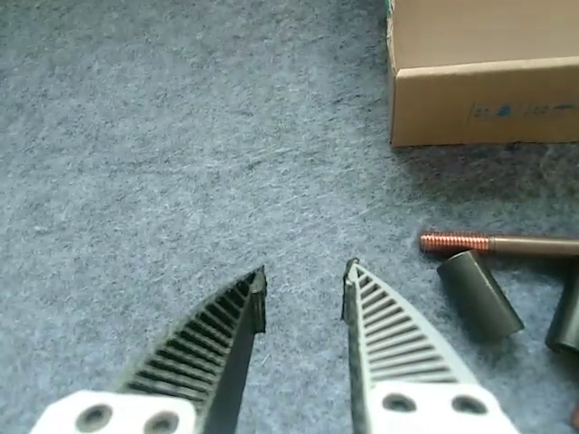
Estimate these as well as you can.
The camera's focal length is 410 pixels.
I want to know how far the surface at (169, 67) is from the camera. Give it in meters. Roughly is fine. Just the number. 0.26
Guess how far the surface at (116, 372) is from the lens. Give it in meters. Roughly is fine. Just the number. 0.19
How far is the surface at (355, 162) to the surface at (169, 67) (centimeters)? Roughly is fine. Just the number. 14
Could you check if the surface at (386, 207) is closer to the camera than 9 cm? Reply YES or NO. NO
